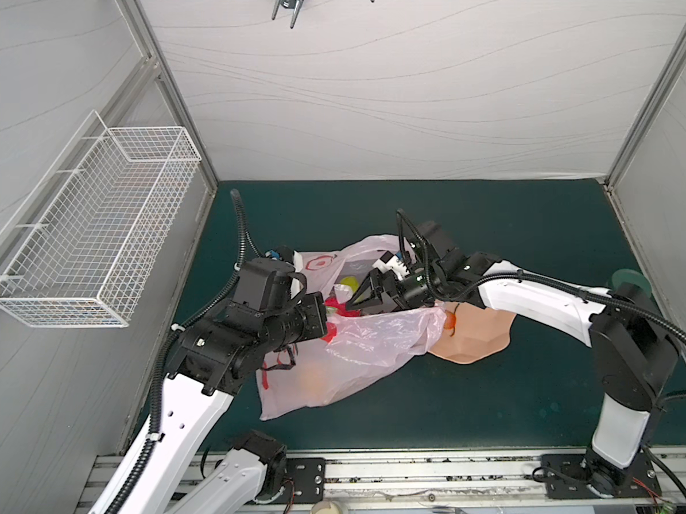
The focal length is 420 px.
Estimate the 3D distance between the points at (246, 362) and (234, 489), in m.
0.238
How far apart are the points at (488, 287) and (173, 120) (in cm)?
91.2
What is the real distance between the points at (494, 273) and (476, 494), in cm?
41.5
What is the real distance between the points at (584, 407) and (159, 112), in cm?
115.3
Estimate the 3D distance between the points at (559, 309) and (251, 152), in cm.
97.0
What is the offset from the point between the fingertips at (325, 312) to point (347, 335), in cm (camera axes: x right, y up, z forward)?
4.0, -3.4, -2.0
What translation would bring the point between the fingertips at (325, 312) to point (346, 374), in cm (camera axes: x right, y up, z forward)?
3.9, -9.8, -2.6
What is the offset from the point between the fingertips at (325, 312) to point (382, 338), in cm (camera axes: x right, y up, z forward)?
9.9, -3.9, -2.2
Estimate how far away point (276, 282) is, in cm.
53.1
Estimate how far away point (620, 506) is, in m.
0.729
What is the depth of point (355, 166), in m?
1.227
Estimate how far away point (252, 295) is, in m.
0.513
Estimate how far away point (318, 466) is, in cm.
75.9
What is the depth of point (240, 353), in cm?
46.2
